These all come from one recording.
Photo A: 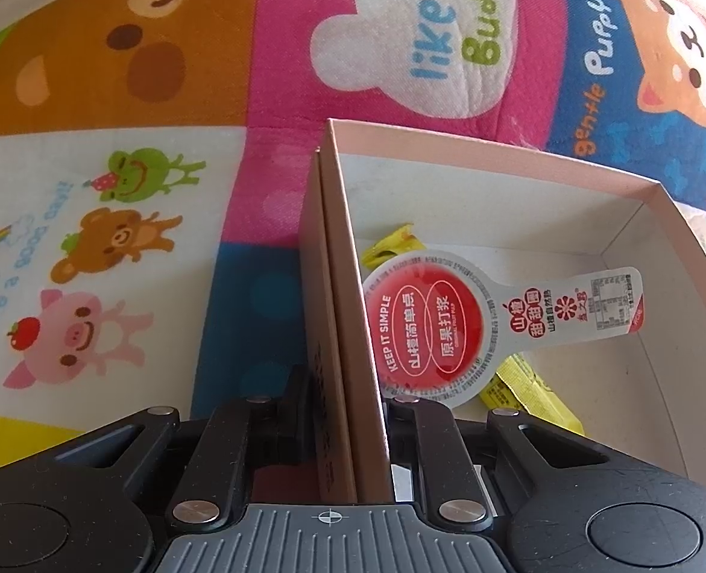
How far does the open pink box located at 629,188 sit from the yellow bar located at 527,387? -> Roughly 12.7 centimetres.
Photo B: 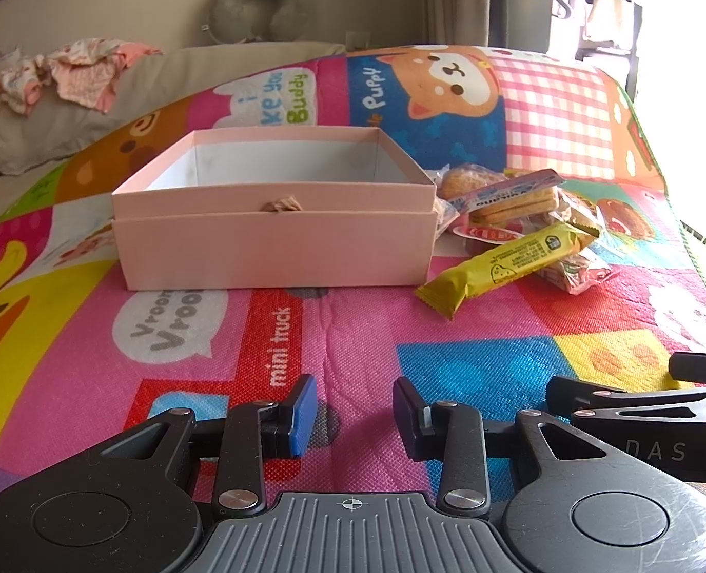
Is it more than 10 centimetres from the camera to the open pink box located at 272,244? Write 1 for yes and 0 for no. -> 1
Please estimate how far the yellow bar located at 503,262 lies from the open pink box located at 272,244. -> About 14.1 centimetres, straight-line.
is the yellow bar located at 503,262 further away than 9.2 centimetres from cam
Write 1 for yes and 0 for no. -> 1
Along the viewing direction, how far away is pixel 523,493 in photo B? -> About 5.8 centimetres.
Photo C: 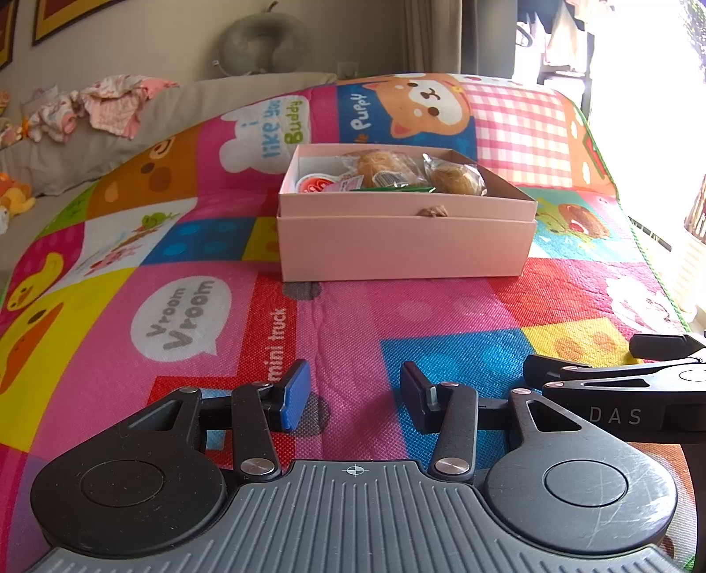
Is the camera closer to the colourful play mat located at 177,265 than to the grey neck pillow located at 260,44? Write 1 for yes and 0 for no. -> 1
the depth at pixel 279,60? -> I'd say 89.5 centimetres.
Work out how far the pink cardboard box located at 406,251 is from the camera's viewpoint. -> The pink cardboard box located at 406,251 sits about 23.5 centimetres away.
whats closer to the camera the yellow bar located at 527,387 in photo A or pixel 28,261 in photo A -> I'd say the yellow bar located at 527,387 in photo A.
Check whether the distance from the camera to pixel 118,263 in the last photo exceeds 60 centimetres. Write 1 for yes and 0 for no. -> 0
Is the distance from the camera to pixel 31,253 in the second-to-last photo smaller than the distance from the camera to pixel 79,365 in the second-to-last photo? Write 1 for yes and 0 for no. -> 0
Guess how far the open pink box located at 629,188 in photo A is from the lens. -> 20.2 centimetres, roughly.
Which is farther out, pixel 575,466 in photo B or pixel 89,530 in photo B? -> The more distant is pixel 575,466 in photo B.
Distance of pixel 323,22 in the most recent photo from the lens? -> That's 92.7 centimetres.
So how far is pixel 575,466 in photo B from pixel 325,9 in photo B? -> It comes to 135.2 centimetres.
